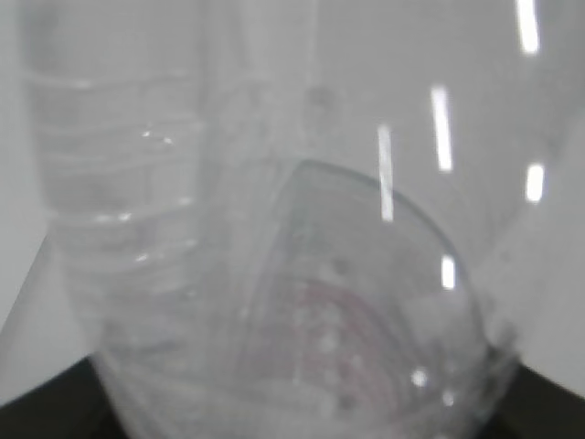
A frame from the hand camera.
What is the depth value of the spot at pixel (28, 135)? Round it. ~0.46 m
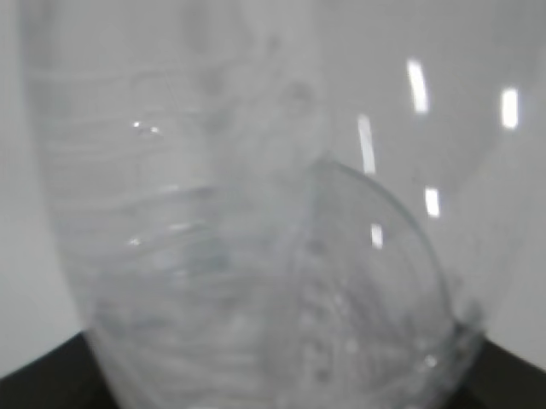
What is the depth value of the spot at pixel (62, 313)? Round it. ~0.41 m
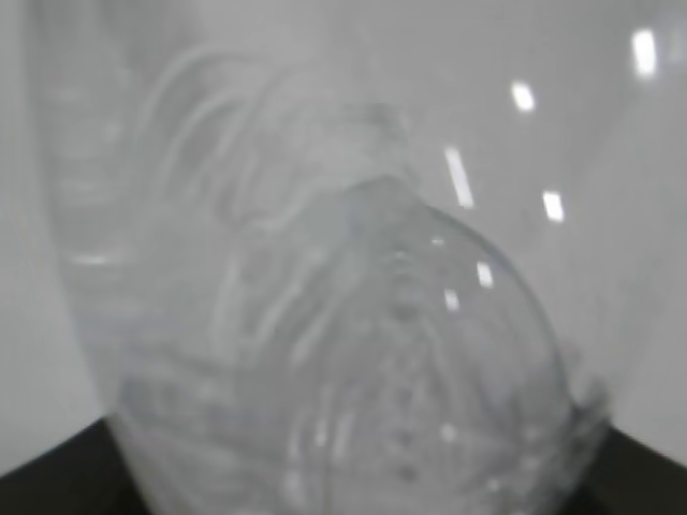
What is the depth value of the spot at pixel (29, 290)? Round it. ~0.30 m
